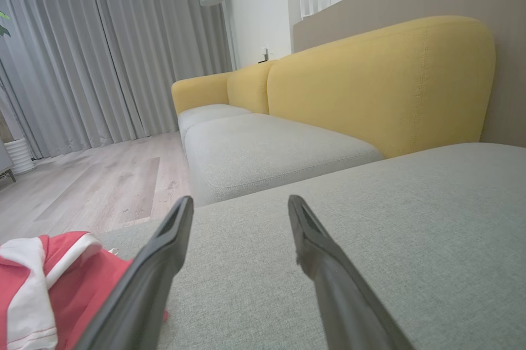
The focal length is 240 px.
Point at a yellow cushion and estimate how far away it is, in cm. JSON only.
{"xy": [390, 85], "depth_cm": 68.8}
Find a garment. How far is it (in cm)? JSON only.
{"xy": [18, 300], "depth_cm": 17.0}
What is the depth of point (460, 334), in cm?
18.0
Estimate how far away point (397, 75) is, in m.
0.66
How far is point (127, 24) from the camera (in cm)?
294.2
